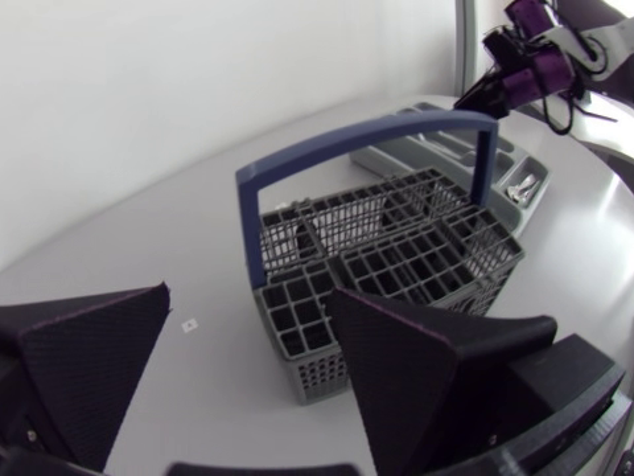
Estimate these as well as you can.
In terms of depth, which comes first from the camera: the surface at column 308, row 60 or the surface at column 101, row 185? the surface at column 101, row 185
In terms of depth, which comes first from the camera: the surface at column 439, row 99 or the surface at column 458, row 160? the surface at column 458, row 160
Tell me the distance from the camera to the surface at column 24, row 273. approximately 0.382m
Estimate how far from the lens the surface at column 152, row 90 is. approximately 0.471m
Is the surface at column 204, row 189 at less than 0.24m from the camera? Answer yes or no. no
